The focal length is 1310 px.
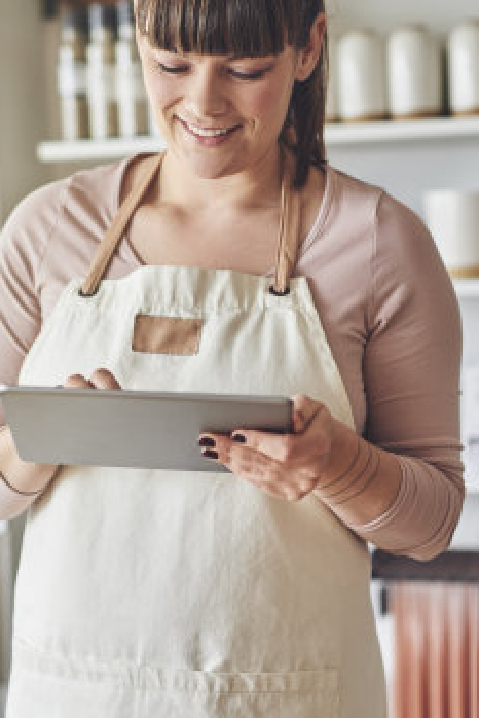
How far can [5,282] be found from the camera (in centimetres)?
146

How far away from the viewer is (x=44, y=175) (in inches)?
117

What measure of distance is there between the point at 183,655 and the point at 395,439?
0.32m

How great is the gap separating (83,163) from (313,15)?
1611 millimetres

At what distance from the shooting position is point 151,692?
1.30m

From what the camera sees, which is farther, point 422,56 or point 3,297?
point 422,56

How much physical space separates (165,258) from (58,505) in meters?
0.30

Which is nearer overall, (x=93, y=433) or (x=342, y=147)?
(x=93, y=433)

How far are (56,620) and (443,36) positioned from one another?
5.98ft

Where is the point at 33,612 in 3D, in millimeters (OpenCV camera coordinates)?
(-214, 264, 1364)

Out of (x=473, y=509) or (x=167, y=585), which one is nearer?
(x=167, y=585)

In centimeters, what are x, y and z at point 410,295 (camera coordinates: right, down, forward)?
(18, -7, 137)

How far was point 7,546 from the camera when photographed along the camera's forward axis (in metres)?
2.76

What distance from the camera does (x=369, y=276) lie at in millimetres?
1381

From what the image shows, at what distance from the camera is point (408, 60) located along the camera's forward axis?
2.62 meters

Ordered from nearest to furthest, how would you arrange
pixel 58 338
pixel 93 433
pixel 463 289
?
1. pixel 93 433
2. pixel 58 338
3. pixel 463 289

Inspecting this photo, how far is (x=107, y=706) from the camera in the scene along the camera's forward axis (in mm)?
1305

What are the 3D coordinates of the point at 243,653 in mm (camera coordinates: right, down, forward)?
(4, 290, 1297)

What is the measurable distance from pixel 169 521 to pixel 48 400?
23 cm

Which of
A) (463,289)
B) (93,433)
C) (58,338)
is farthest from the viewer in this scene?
(463,289)

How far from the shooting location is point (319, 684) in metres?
1.31

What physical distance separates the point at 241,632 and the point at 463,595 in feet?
4.63

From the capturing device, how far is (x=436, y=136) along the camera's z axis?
2677mm
